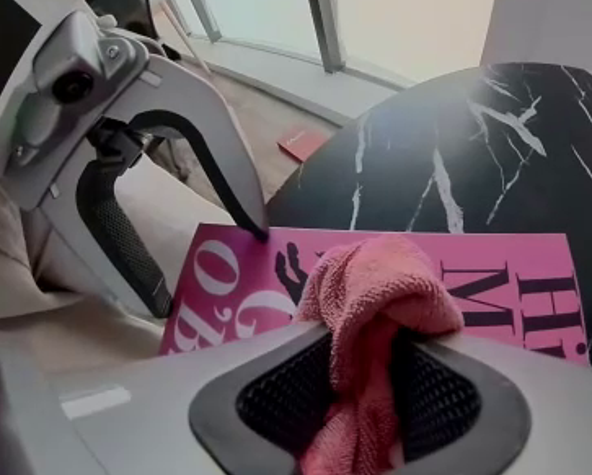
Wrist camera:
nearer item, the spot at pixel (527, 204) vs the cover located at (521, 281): the cover located at (521, 281)
